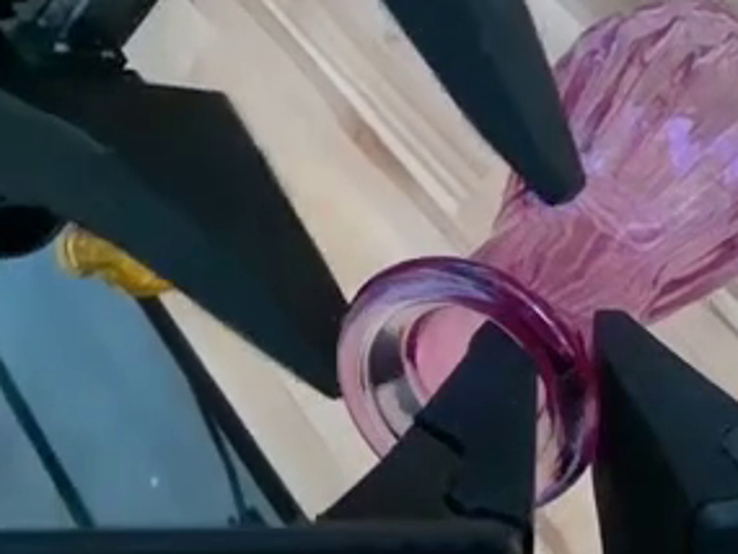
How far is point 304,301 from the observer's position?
0.14 m

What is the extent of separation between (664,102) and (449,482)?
0.10 meters

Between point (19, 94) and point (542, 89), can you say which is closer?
point (542, 89)

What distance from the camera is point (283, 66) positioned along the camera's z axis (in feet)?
1.82

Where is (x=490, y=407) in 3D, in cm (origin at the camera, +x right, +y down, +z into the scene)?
(1.1, 1.2, 7.8)

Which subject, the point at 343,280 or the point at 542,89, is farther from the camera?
the point at 343,280

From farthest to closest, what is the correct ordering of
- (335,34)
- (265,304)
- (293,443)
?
(293,443) → (335,34) → (265,304)

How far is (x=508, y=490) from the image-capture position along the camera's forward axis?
0.06 metres

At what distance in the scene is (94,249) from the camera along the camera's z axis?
50.1 cm

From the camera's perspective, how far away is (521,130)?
4.22 inches

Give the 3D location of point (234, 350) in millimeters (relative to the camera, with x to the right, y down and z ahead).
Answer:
(-91, 50, 612)

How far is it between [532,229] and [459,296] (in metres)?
0.02

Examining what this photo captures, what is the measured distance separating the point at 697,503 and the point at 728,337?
36.5cm

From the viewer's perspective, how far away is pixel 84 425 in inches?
88.16

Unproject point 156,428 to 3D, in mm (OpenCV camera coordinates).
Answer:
(-479, 345, 2051)

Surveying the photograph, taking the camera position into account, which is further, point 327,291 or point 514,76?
point 327,291

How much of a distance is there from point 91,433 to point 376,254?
186.8 cm

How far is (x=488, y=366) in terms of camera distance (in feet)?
0.29

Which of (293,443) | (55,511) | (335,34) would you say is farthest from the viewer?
(55,511)

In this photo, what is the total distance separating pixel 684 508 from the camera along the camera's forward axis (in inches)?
2.37

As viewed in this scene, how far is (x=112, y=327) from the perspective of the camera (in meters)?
2.12

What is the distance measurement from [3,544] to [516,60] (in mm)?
89
